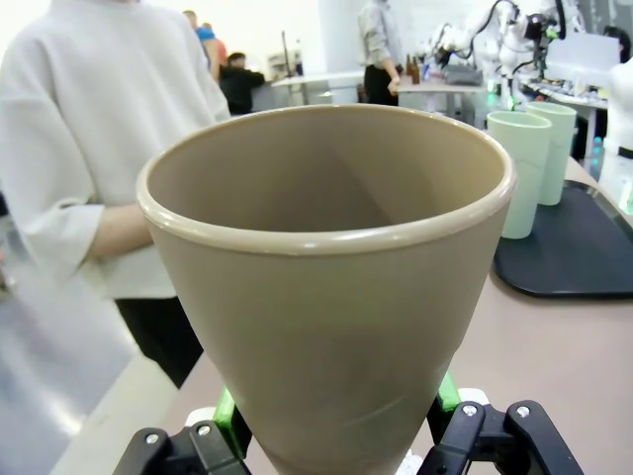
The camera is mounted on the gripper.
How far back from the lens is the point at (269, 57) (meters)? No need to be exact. 4.09 m
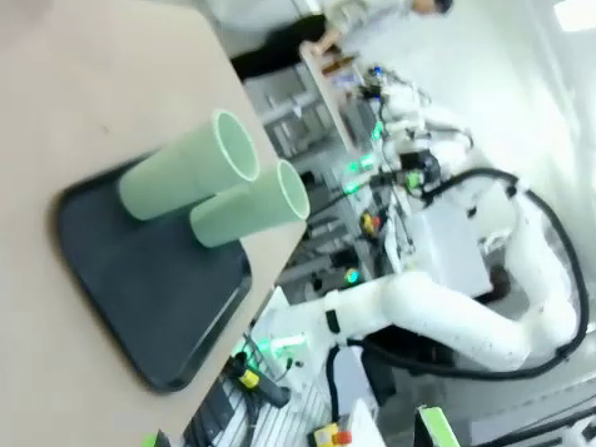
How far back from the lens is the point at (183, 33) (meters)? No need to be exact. 0.88 m
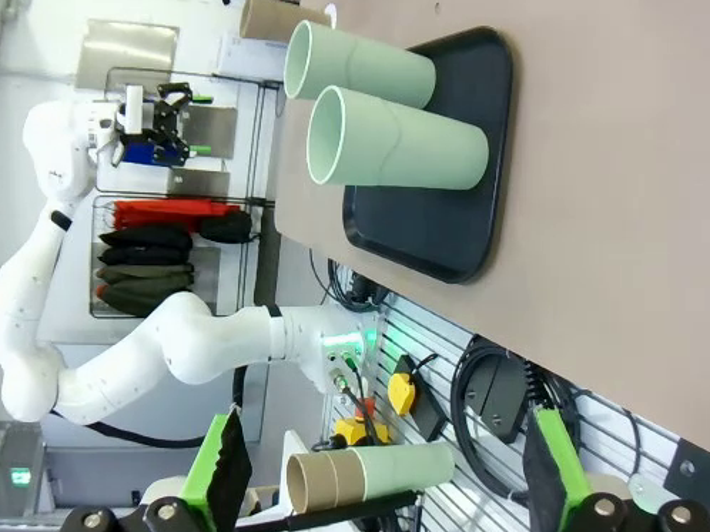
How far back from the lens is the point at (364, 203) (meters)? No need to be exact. 0.73 m
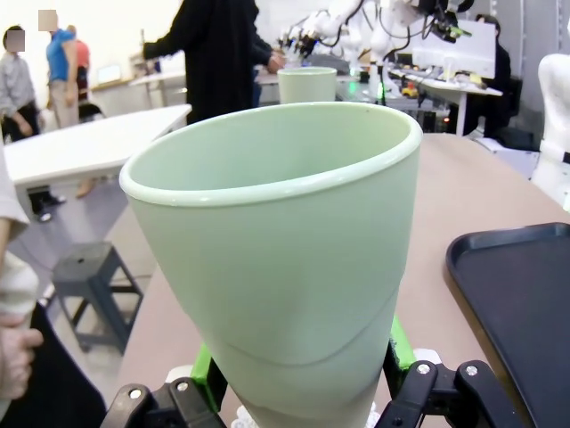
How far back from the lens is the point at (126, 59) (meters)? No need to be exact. 3.74 m
